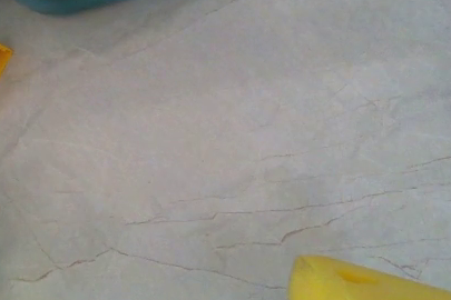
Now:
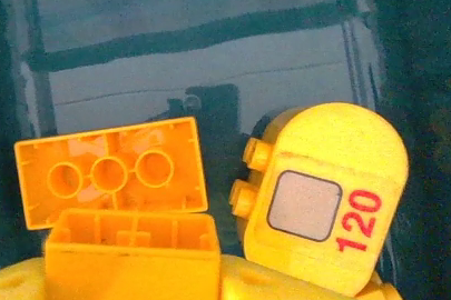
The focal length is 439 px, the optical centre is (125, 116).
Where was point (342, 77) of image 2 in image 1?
out of view
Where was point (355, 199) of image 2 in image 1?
out of view
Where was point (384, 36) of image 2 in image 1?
out of view
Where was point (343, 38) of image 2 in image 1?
out of view
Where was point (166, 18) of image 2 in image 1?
out of view
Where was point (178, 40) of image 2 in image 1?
out of view
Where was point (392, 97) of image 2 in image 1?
out of view
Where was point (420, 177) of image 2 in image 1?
out of view
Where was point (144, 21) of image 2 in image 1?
out of view
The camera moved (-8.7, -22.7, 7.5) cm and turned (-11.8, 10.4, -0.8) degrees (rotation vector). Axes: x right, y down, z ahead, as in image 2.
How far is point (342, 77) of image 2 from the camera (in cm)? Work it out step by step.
In image 1: out of view, so can't triangulate
Estimated depth ≈ 15.9 cm
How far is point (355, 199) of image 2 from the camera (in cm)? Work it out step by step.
In image 1: out of view, so can't triangulate
Estimated depth ≈ 12.7 cm
